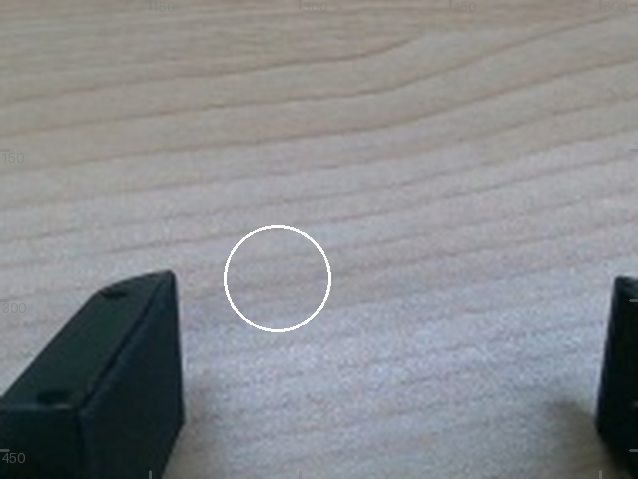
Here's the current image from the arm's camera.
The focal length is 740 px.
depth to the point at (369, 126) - 14 cm.
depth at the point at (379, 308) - 12 cm.
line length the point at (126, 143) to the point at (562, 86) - 8 cm.
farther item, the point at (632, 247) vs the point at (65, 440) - The point at (632, 247).
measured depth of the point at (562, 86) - 14 cm.
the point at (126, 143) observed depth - 14 cm.
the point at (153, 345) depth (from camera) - 8 cm.
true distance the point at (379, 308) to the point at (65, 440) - 6 cm.
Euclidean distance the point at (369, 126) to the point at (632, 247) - 5 cm.
